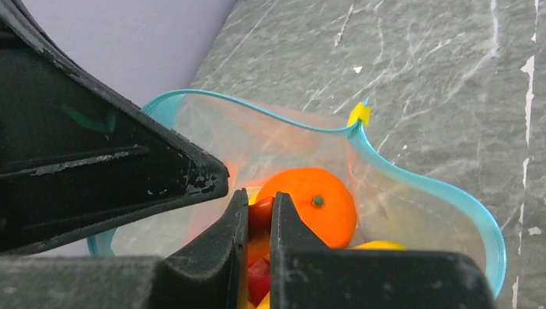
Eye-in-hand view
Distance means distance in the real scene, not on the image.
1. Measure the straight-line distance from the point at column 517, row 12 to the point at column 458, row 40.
approx 0.062 meters
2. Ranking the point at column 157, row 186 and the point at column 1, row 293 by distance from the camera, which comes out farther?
The more distant is the point at column 157, row 186.
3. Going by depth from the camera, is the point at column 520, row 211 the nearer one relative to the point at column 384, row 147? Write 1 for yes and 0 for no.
1
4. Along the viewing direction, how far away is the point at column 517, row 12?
0.350 meters from the camera.
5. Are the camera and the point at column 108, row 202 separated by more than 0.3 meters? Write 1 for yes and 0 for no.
0
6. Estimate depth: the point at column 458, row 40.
About 0.369 meters.
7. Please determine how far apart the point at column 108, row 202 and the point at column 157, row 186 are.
About 0.017 meters, straight-line.
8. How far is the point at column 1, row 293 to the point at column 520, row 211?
About 0.316 meters apart.
